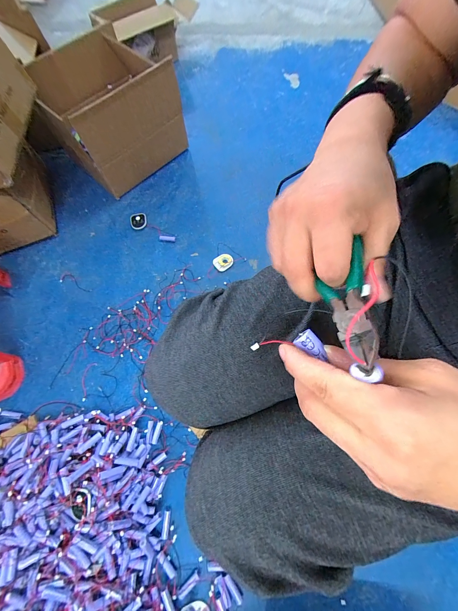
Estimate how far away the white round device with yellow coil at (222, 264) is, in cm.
78.4
